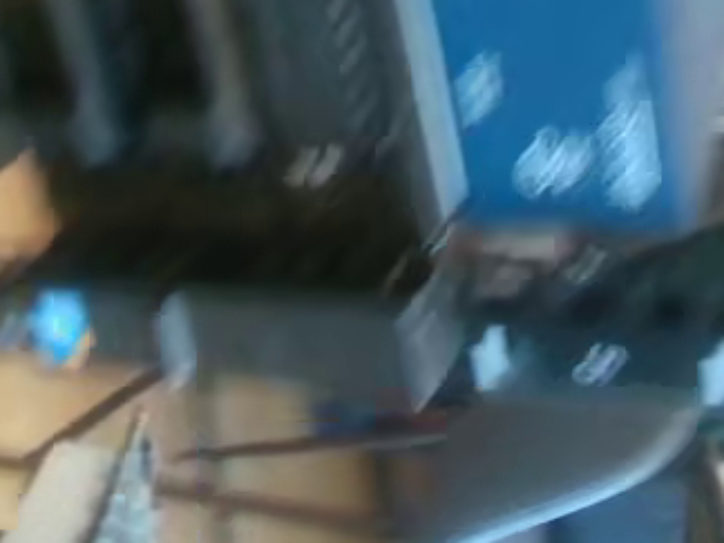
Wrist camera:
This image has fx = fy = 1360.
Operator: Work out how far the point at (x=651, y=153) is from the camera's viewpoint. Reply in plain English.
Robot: Its depth is about 0.246 meters.
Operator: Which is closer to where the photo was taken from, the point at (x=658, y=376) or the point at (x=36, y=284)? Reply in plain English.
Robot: Going with the point at (x=658, y=376).
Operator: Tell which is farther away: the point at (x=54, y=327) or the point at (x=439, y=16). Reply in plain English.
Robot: The point at (x=54, y=327) is the farther one.
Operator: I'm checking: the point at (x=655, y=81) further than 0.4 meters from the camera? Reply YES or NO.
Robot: NO
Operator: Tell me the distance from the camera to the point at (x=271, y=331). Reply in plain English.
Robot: 0.270 meters from the camera.
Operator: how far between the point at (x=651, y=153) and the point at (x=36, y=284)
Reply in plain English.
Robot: That's roughly 0.139 meters.
